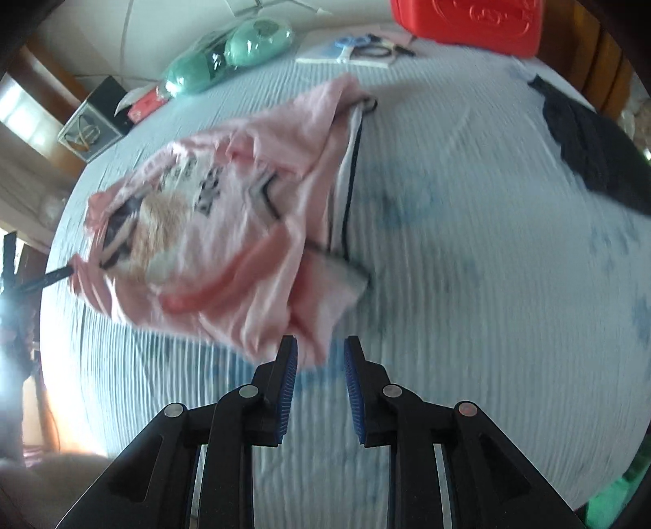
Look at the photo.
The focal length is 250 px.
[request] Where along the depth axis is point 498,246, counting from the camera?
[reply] 18.0 cm.
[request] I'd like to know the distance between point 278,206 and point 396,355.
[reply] 16.8 cm.
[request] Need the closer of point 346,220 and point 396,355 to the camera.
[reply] Point 396,355.
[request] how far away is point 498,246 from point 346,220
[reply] 13.9 cm.
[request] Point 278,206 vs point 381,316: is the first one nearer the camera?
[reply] No.
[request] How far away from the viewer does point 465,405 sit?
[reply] 6.5 cm.
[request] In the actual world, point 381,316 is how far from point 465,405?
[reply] 12.4 cm.
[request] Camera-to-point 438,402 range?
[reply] 16.0 cm.
